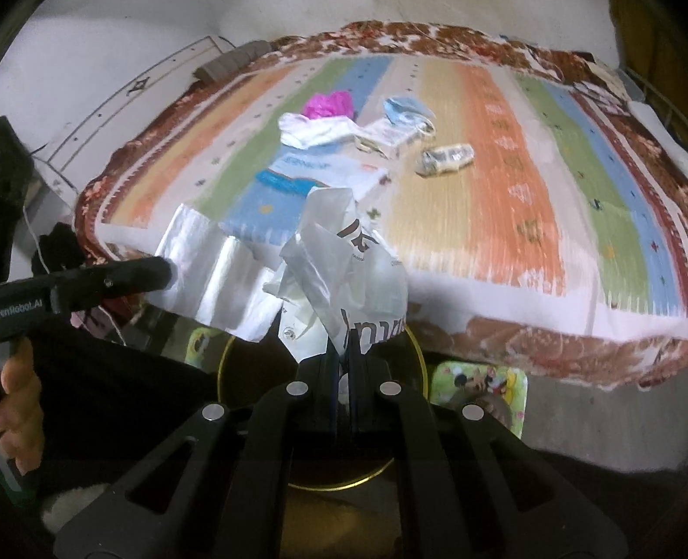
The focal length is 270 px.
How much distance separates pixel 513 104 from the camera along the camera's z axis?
16.72 inches

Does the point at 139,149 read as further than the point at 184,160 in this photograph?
Yes

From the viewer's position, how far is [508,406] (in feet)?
1.305

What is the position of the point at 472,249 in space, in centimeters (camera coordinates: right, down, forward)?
(13.7, -3.1, 26.1)

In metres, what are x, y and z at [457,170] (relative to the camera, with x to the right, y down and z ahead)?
(0.156, -0.147, 0.320)

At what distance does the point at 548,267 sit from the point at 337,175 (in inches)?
11.23

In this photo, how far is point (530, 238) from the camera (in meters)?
0.255

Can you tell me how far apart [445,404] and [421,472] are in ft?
1.623

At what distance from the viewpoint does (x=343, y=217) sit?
0.138 meters

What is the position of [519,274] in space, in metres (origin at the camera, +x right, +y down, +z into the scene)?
(0.188, -0.004, 0.243)

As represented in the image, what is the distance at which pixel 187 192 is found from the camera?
41.3 cm

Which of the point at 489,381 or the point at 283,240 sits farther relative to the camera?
the point at 489,381

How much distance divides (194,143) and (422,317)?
2.114 feet

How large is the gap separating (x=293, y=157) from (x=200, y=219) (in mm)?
289

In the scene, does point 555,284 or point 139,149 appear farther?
point 139,149

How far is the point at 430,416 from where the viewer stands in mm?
66

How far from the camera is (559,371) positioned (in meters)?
0.327

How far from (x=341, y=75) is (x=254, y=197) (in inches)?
20.86

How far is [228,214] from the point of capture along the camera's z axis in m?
0.350

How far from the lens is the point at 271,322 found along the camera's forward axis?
174mm

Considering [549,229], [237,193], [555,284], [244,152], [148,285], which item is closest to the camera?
[148,285]

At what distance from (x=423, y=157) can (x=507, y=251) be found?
0.160 m

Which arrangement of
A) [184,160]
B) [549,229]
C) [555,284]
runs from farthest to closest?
[184,160] → [549,229] → [555,284]
